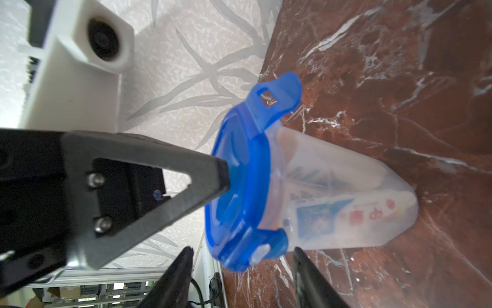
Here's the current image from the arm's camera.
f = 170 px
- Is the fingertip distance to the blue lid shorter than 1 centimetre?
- No.
